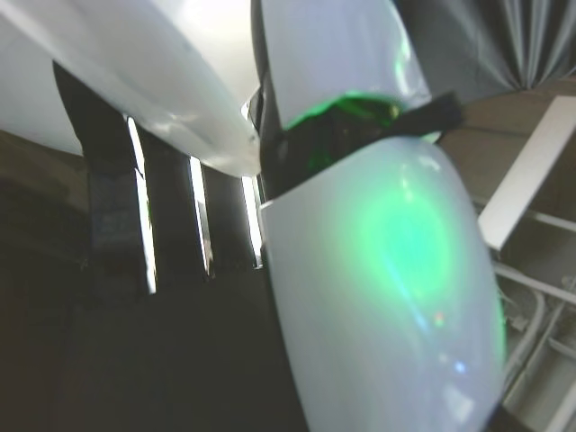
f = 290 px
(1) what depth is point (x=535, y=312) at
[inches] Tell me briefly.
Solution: The depth of point (x=535, y=312) is 55.2 inches.
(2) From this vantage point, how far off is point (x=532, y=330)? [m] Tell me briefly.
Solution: From the viewpoint of this photo, point (x=532, y=330) is 1.373 metres away.
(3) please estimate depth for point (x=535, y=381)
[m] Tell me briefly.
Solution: The camera is separated from point (x=535, y=381) by 1.401 metres.
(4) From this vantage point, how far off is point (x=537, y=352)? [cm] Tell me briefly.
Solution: In camera coordinates, point (x=537, y=352) has a depth of 139.9 centimetres.
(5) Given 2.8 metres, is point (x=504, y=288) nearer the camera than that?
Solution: Yes
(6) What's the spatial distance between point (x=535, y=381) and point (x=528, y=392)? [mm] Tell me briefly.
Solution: In the real scene, point (x=535, y=381) and point (x=528, y=392) are separated by 71 millimetres, point to point.
